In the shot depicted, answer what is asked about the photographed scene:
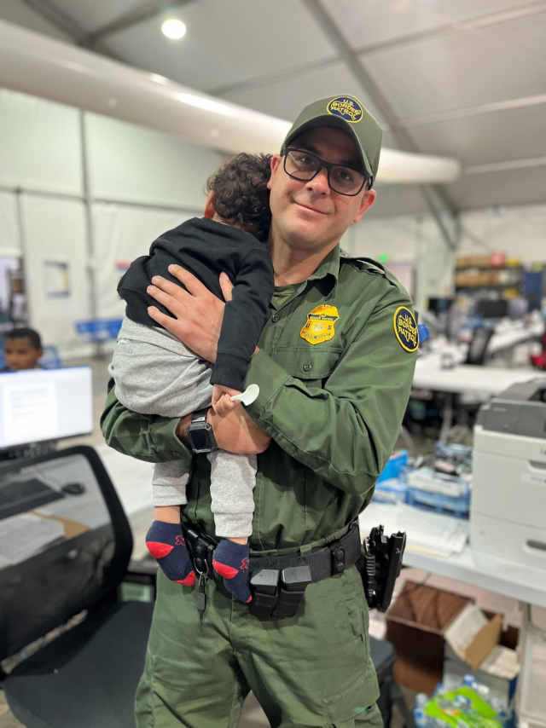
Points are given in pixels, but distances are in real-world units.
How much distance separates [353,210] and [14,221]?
771 centimetres

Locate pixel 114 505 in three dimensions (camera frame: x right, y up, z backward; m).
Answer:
(-0.53, -0.47, -1.66)

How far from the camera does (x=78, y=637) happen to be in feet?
4.96

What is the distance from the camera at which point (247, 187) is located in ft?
3.34

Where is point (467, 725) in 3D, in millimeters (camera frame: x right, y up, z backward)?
(596, -1109, -1534)

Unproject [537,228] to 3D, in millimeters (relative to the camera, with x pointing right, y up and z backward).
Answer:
(6176, 3172, -11648)

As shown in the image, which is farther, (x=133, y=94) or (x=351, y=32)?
(x=351, y=32)

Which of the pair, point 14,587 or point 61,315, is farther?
point 61,315

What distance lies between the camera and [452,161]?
9430mm

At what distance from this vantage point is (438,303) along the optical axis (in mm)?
7730

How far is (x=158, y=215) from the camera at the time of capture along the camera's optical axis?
954cm

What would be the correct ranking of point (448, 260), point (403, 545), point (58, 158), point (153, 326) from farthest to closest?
point (448, 260) > point (58, 158) > point (403, 545) > point (153, 326)

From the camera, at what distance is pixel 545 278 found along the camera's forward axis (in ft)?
38.3

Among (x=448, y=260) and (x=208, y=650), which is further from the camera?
(x=448, y=260)

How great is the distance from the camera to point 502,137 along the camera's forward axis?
9070 millimetres

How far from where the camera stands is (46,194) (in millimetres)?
7676

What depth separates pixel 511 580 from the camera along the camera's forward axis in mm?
1374

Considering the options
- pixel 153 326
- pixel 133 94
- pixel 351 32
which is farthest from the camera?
pixel 351 32

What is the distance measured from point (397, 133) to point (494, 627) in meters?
8.90

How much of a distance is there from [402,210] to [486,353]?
26.6 ft

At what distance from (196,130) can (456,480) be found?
5.15 m

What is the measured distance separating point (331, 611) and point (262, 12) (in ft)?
23.3

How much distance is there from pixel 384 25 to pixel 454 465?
6.49 metres
